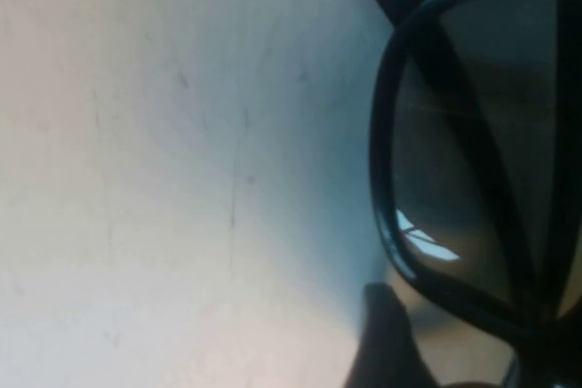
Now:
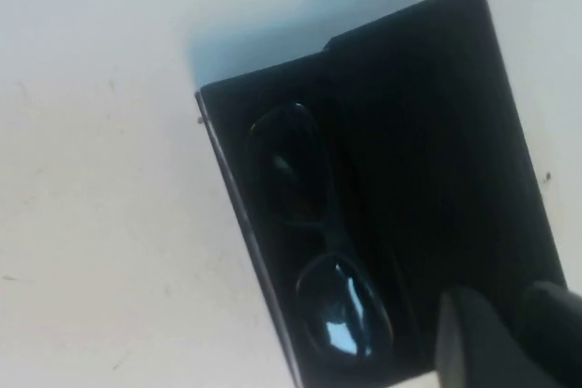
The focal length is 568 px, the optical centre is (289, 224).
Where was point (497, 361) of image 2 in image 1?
on the gripper
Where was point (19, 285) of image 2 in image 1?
out of view
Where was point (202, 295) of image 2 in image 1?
out of view
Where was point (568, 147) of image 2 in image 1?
out of view
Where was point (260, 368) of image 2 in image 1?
out of view
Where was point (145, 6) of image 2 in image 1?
out of view
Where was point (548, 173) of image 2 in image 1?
out of view
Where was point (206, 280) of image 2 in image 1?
out of view
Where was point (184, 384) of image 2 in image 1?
out of view
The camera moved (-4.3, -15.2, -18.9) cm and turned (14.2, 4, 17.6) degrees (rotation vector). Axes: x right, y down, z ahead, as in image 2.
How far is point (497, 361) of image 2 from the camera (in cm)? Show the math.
Same point in image 1: it moves with the camera, so can't triangulate
Depth ≈ 8.6 cm
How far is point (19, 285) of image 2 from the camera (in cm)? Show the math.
Same point in image 1: out of view, so can't triangulate
Depth ≈ 30.4 cm
